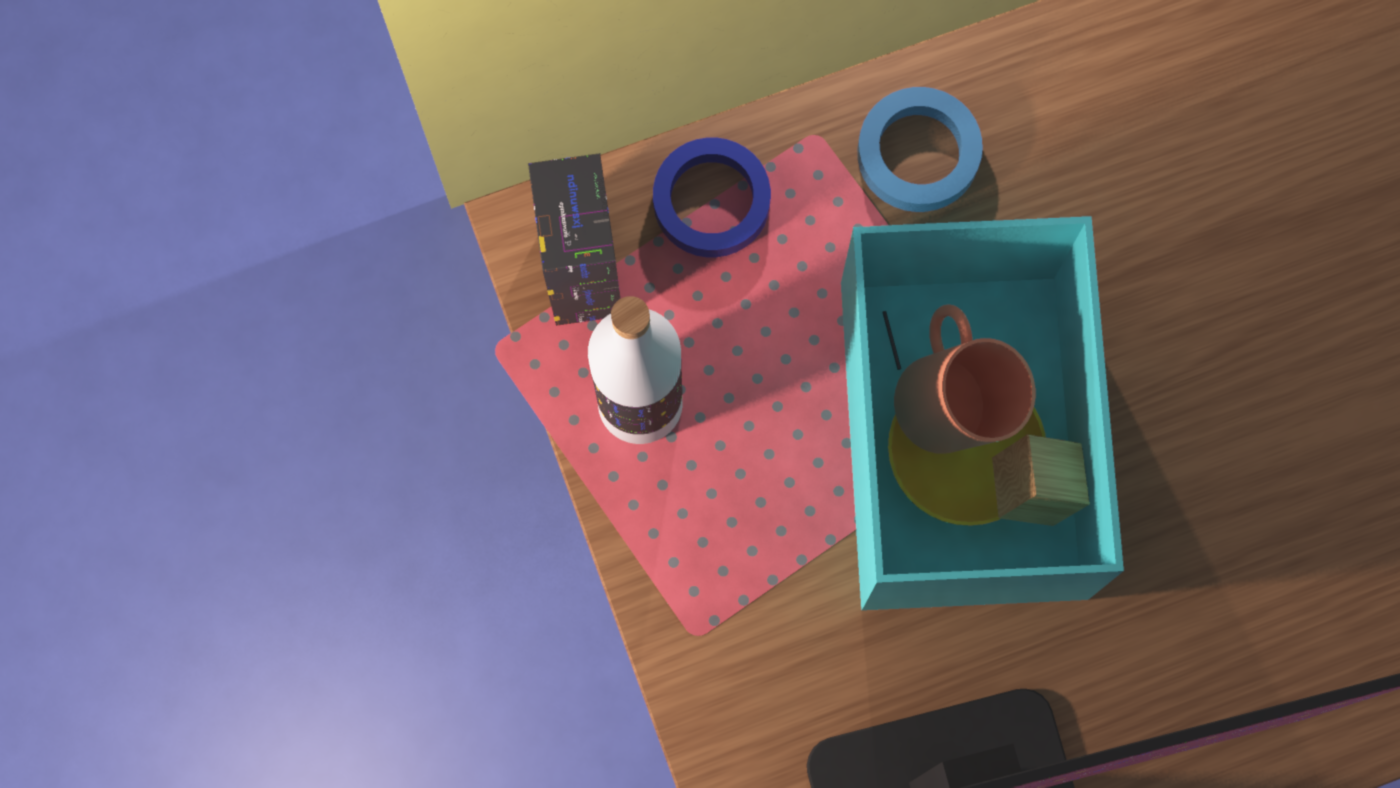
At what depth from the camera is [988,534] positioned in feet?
6.478

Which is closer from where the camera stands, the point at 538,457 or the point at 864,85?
the point at 864,85

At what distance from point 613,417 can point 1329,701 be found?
69.2cm

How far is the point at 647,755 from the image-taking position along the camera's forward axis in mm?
2767

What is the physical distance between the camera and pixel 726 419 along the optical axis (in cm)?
200.1

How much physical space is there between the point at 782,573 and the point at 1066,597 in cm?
24.9

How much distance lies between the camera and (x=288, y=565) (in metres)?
2.821

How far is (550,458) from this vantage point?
285.2cm

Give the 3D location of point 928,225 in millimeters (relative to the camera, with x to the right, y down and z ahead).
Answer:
(191, -141, 1865)

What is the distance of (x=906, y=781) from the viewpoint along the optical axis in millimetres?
1919

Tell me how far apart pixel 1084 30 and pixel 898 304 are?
0.322 metres

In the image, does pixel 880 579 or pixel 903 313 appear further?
pixel 903 313

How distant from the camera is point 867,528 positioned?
185.9cm

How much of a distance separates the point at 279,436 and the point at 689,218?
995 mm

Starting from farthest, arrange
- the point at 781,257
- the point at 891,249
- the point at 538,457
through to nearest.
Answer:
the point at 538,457 > the point at 781,257 > the point at 891,249

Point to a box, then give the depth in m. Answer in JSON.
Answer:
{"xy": [575, 237], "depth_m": 1.853}

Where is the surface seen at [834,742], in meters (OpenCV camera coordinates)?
(0.116, 0.301, 1.927)

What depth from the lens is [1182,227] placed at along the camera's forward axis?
2.043 m
